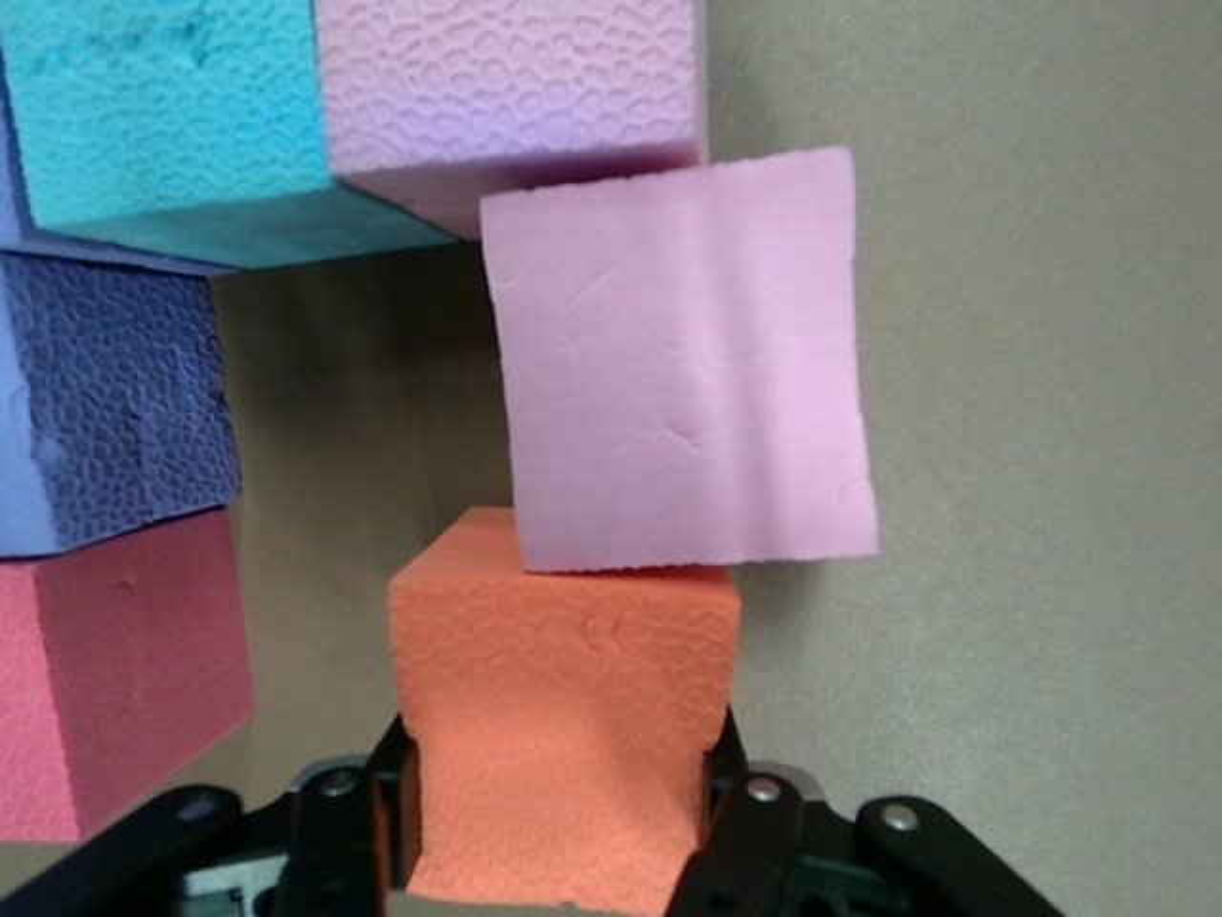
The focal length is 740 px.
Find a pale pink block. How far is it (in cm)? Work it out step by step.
Pixel: (676, 304)
Edges: (666, 174), (691, 563)
Size in pixels = √((691 − 666)² + (563 − 174)²) = 390 px
True size ≈ 6.1 cm
Distance = focal length × true size / size in pixels = 740 × 6.1 / 390 = 11.6 cm
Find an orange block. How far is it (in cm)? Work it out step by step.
Pixel: (566, 698)
Edges: (401, 697), (721, 726)
Size in pixels = √((721 − 401)² + (726 − 697)²) = 321 px
True size ≈ 5.5 cm
Distance = focal length × true size / size in pixels = 740 × 5.5 / 321 = 12.7 cm
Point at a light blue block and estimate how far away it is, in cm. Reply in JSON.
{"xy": [167, 115], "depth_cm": 12.4}
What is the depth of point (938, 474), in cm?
16.9
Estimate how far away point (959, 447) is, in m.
0.167
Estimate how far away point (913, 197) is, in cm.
16.1
